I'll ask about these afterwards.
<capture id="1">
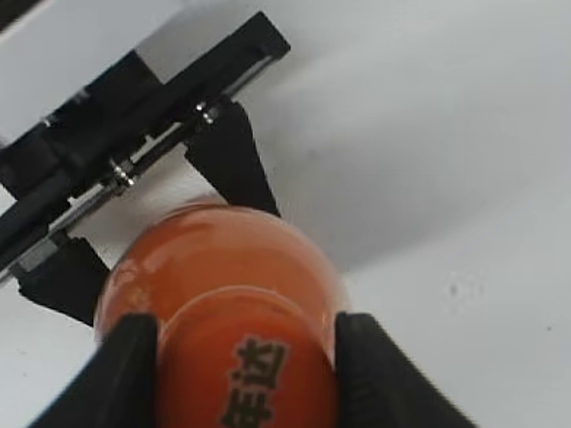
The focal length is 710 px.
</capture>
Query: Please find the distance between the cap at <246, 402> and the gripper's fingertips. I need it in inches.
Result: 0.5 inches
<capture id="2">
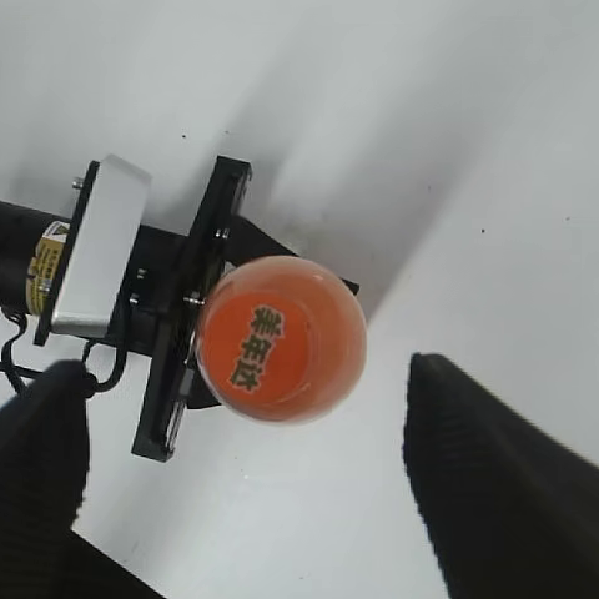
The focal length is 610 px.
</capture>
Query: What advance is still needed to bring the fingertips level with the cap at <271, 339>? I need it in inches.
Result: 1.3 inches
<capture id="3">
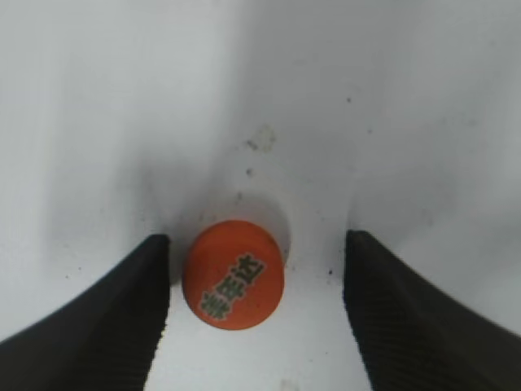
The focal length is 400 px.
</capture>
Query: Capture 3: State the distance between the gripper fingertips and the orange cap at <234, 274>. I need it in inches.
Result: 0.8 inches
